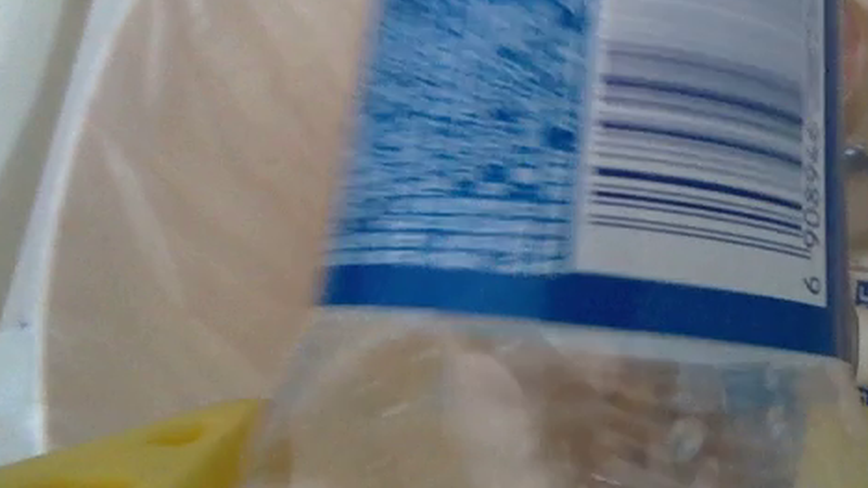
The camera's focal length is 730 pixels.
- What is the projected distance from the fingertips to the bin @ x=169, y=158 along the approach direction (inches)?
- 4.5 inches
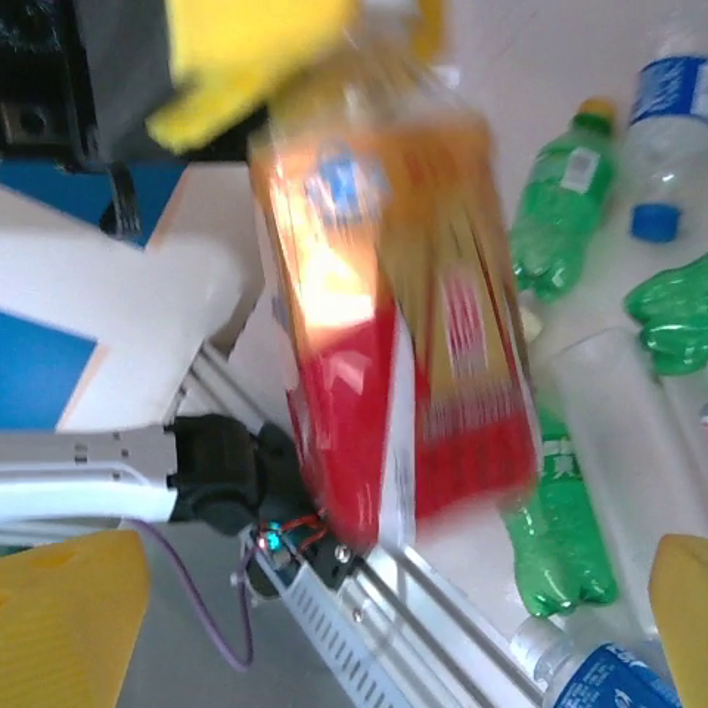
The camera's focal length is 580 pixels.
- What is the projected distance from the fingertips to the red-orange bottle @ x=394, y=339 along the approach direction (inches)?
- 1.7 inches
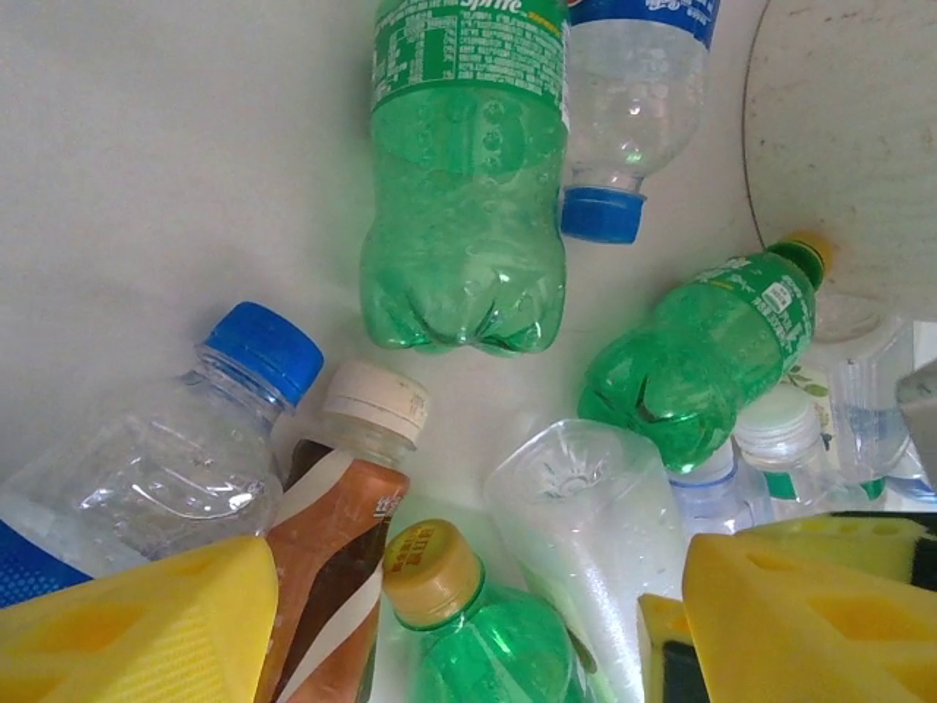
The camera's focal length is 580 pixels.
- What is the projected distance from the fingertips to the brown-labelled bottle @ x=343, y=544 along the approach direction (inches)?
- 1.9 inches
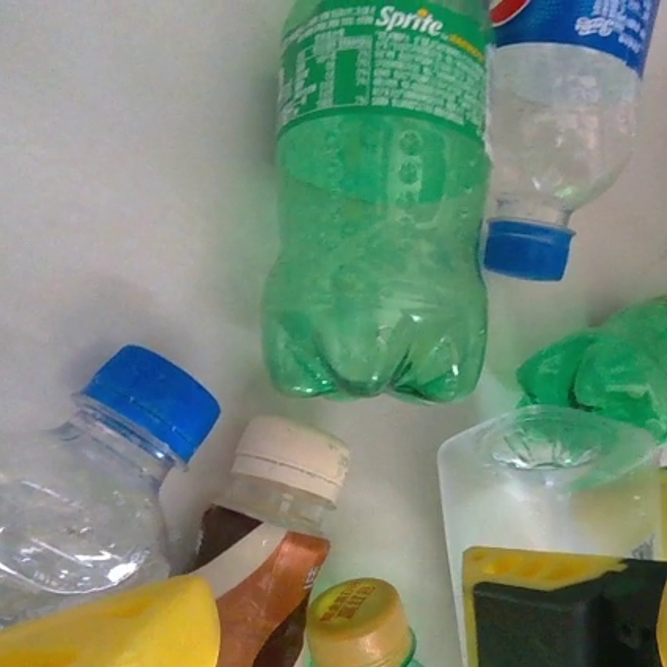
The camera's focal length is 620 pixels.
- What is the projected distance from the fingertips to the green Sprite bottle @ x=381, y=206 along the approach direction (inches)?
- 3.4 inches
